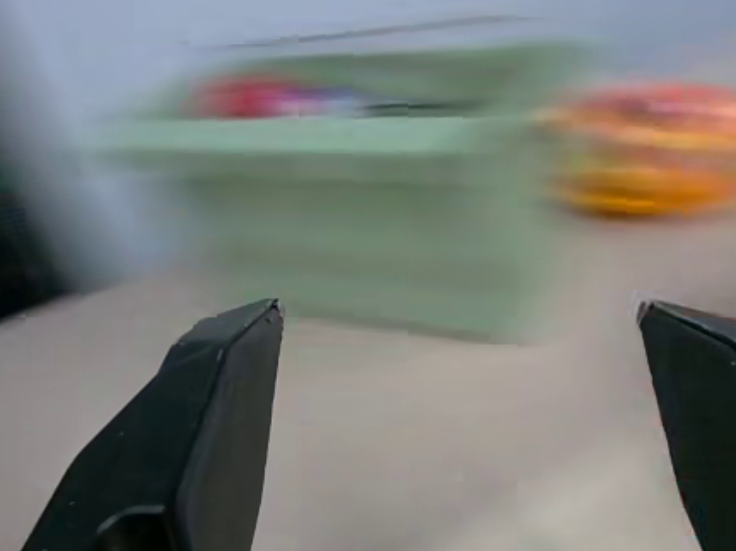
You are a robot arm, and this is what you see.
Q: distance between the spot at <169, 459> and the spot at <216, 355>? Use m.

0.016 m

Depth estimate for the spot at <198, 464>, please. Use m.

0.064 m

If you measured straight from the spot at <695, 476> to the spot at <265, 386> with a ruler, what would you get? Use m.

0.057 m

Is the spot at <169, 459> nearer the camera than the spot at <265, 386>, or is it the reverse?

the spot at <169, 459>

